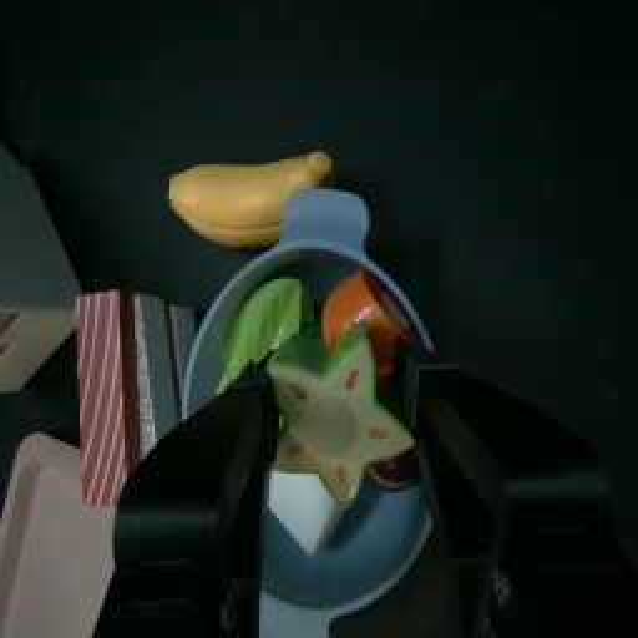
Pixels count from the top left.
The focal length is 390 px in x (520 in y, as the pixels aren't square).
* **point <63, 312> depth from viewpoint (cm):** 23.8
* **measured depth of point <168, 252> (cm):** 24.5
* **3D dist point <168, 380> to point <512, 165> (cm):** 19.0
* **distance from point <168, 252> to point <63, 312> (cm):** 6.8
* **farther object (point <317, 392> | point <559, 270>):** point <559, 270>
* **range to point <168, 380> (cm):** 20.1
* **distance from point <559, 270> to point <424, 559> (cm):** 12.3
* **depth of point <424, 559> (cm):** 19.3
